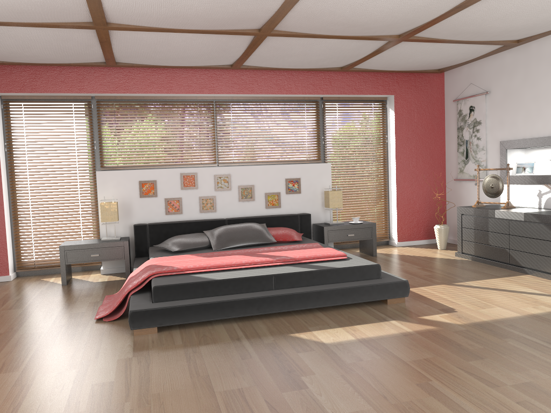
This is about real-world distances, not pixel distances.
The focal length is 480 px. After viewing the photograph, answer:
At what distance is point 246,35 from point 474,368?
11.1ft

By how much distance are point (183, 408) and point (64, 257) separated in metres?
3.32

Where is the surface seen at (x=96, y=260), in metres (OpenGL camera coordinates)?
(-1.93, -0.58, -5.13)

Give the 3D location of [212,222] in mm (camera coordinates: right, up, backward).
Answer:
(-748, -189, -5694)

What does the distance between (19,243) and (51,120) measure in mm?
1485

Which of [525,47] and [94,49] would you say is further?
[525,47]

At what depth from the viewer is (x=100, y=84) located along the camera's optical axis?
5.54 metres

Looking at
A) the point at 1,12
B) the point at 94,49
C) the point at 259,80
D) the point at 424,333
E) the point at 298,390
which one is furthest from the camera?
the point at 259,80

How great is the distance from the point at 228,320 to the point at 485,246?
3.21 meters

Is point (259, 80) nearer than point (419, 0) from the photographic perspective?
No

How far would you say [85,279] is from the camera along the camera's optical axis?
17.4 ft

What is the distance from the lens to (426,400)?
225cm

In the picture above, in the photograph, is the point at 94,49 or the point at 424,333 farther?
the point at 94,49

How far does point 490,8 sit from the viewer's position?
384cm

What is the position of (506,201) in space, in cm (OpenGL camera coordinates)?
(277, 6, -573)

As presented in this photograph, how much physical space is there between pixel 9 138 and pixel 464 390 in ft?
17.5

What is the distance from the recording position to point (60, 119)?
18.5 ft

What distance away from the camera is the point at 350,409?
219cm

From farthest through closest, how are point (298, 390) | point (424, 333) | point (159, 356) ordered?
1. point (424, 333)
2. point (159, 356)
3. point (298, 390)

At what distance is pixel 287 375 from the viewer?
2.59 m

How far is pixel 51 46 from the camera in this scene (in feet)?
14.3

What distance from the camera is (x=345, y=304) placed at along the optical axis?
154 inches

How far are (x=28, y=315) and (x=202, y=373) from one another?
2.10m
